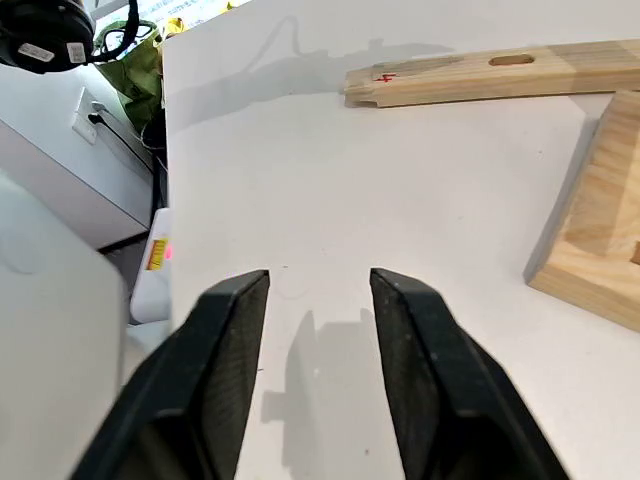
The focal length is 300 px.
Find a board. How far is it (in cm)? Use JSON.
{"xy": [601, 65], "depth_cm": 20.5}
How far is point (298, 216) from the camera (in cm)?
23.6
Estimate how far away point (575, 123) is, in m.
0.212
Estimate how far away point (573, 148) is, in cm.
20.4
